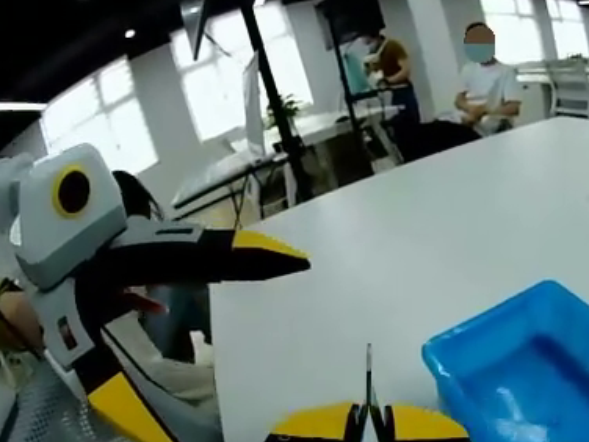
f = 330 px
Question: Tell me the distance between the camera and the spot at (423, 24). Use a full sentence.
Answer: The distance between the lens and the spot at (423, 24) is 10.7 feet.

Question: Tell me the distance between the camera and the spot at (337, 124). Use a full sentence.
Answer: The distance between the lens and the spot at (337, 124) is 6.8 feet.

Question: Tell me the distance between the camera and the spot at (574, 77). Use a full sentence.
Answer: The distance between the lens and the spot at (574, 77) is 5.7 feet.

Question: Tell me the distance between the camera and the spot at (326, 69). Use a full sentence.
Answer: The distance between the lens and the spot at (326, 69) is 13.5 feet.

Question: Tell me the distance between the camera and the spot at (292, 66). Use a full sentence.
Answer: The distance between the lens and the spot at (292, 66) is 13.3 feet.

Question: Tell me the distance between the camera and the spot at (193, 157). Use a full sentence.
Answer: The distance between the lens and the spot at (193, 157) is 13.5 feet.

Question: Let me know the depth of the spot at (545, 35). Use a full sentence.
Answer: The spot at (545, 35) sits 12.4 feet from the camera.

